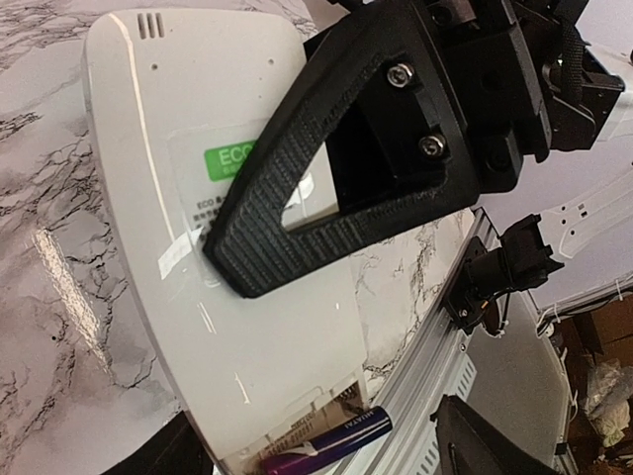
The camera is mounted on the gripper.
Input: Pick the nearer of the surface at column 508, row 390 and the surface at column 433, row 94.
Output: The surface at column 433, row 94.
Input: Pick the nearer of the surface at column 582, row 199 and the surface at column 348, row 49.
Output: The surface at column 348, row 49.
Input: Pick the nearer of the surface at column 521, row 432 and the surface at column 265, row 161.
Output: The surface at column 265, row 161.
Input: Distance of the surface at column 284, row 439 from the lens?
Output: 8.1 centimeters.
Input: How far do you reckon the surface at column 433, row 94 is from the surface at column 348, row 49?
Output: 2.7 centimeters.
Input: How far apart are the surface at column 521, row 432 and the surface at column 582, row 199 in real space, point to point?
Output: 38.7 centimeters.
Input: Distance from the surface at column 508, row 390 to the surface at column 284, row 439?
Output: 51.1 centimeters.
